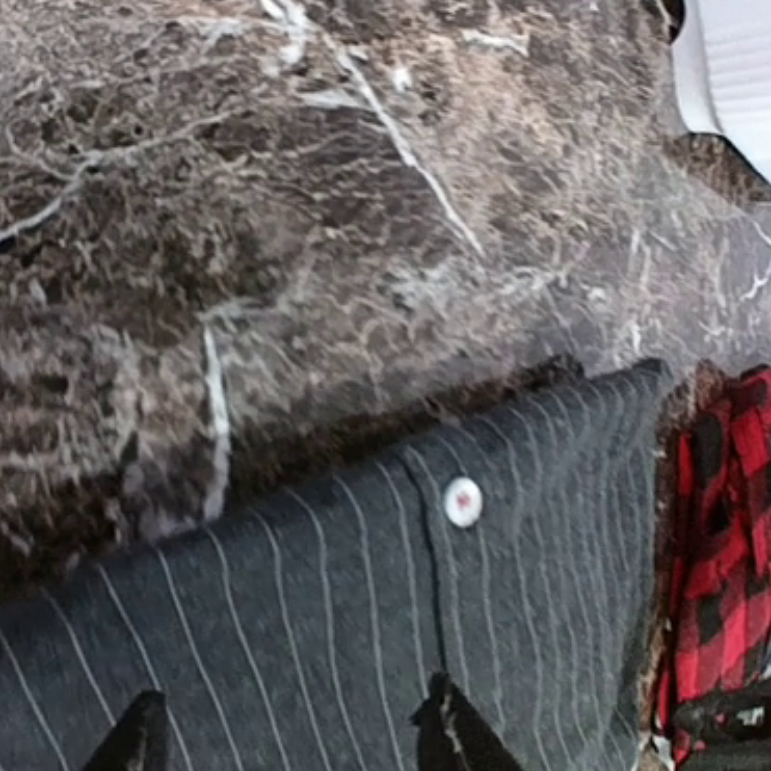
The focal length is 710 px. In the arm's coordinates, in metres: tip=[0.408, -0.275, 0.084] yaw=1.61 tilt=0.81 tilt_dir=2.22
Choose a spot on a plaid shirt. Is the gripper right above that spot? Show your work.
Plaid shirt: at (740, 454)
Where the gripper would land: (149, 634)
Error right in the image: about 0.375 m
Error up in the image: about -0.015 m, ignoring height (the point only appears above the landing spot because of the viewpoint)
Image right, in the arm's axes = (cos(yaw), sin(yaw)) = (cos(1.61), sin(1.61)) = (-0.039, 0.999)
Image up, in the arm's axes = (-sin(yaw), cos(yaw)) = (-0.999, -0.039)
Move = error right * image right + error up * image up = 0.375 * (-0.039, 0.999) + (-0.015) * (-0.999, -0.039) = (0.000, 0.375) m
Target = tip + move = (0.408, -0.275) + (0.000, 0.375) = (0.408, 0.100) m
Distance to move = sqrt(0.000^2 + 0.375^2) = 0.375 m
Lined up (within 0.02 m)? 0.375 >= 0.02, so no
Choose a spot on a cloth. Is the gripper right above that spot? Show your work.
Cloth: at (291, 628)
Where the gripper would land: (149, 634)
Error right in the image: about 0.033 m
Error up in the image: about -0.006 m
Image right, in the arm's axes = (cos(yaw), sin(yaw)) = (cos(1.61), sin(1.61)) = (-0.039, 0.999)
Image up, in the arm's axes = (-sin(yaw), cos(yaw)) = (-0.999, -0.039)
Move = error right * image right + error up * image up = 0.033 * (-0.039, 0.999) + (-0.006) * (-0.999, -0.039) = (0.005, 0.033) m
Target = tip + move = (0.408, -0.275) + (0.005, 0.033) = (0.413, -0.242) m
Distance to move = sqrt(0.005^2 + 0.033^2) = 0.033 m
Lined up (within 0.02 m)? 0.033 >= 0.02, so no
